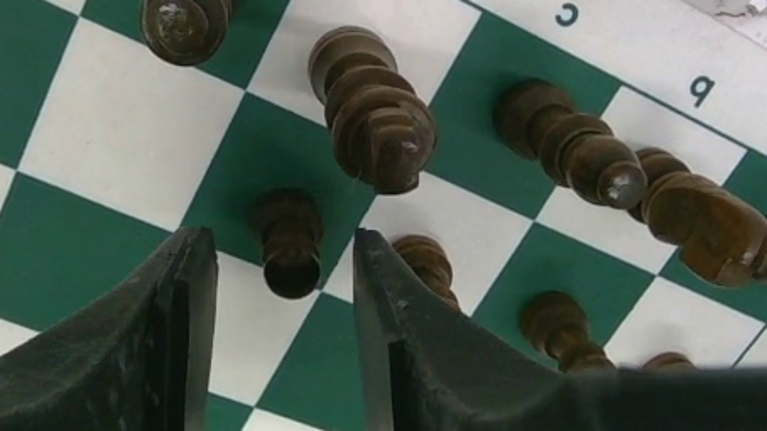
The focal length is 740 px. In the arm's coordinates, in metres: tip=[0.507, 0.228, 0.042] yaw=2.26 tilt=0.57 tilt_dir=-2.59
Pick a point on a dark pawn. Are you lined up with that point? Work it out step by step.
Dark pawn: pixel (288, 227)
Where the gripper would land: (281, 240)
Error right in the picture ≈ 0.001 m
Error up in the picture ≈ 0.001 m
Picture right, in the arm's axes = (cos(yaw), sin(yaw)) = (cos(2.26), sin(2.26)) = (-0.636, 0.772)
Picture up, in the arm's axes = (-sin(yaw), cos(yaw)) = (-0.772, -0.636)
Move = error right × picture right + error up × picture up = 0.001 × (-0.636, 0.772) + 0.001 × (-0.772, -0.636) = (-0.001, 0.000) m
Goal = tip + move = (0.507, 0.228) + (-0.001, 0.000) = (0.506, 0.228) m
Length of the move = √((-0.001)² + 0.000²) = 0.001 m
Lined up (within 0.02 m)? 0.001 < 0.02, so yes
